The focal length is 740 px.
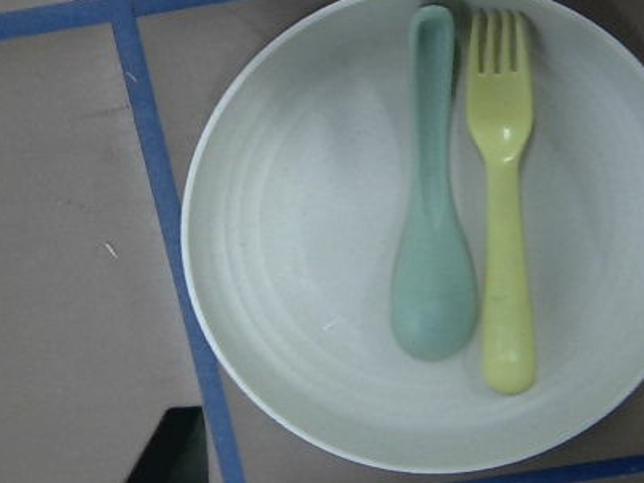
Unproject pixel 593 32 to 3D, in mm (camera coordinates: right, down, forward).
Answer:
(98, -75, 258)

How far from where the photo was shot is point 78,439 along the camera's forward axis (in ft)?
1.13

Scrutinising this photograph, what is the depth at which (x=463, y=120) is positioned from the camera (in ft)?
0.96

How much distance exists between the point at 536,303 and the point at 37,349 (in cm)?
21.7

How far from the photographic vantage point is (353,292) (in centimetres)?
32.0

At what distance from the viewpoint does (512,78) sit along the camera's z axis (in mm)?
265

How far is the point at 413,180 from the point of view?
11.87 inches

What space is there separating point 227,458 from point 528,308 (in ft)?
0.50

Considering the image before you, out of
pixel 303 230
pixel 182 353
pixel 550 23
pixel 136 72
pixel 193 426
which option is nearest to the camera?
pixel 193 426

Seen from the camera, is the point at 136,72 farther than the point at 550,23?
Yes

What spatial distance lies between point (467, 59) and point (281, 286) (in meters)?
0.12

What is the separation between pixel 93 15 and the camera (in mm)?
281

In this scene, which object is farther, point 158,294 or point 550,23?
point 158,294

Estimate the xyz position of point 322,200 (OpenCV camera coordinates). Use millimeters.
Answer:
(0, -17, 305)

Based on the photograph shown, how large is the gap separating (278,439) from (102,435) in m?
0.08

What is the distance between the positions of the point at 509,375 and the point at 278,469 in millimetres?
116

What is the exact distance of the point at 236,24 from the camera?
0.28 metres

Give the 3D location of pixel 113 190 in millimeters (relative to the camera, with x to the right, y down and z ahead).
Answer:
(-85, -21, 306)

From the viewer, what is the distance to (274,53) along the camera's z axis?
0.27 meters

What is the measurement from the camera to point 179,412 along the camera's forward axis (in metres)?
0.15

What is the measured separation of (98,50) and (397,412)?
0.656 feet

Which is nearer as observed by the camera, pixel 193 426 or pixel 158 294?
pixel 193 426

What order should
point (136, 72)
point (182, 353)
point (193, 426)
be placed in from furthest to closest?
point (182, 353), point (136, 72), point (193, 426)
